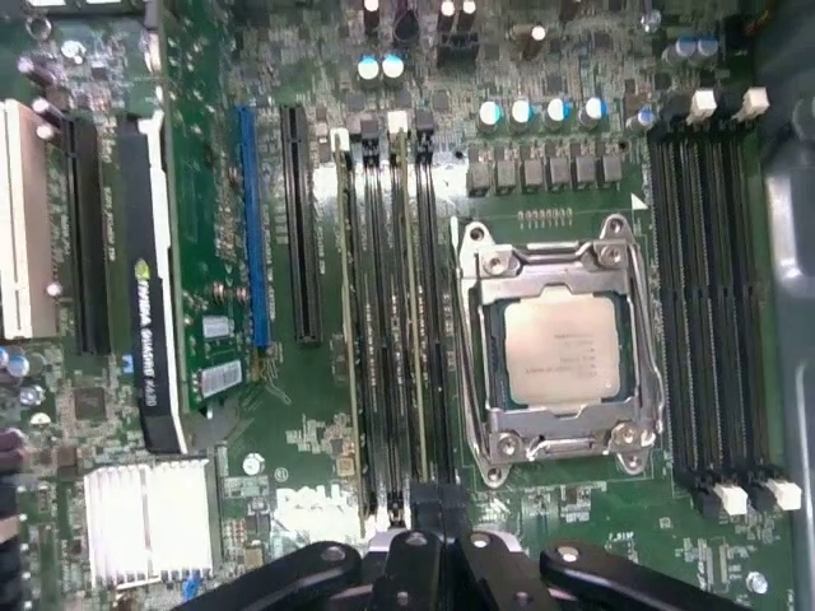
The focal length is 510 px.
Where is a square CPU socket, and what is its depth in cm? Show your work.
Position in the image: (559, 345)
Endpoints: (556, 288), (567, 402)
Span in the image = √((567 − 556)² + (402 − 288)²) = 115 px
Actual span ≈ 4.4 cm
Depth = focal length × actual span ÷ span in the image = 510 × 4.4 ÷ 115 = 19.5 cm
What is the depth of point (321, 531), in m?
0.195
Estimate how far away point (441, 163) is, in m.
0.199
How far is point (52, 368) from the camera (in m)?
0.193
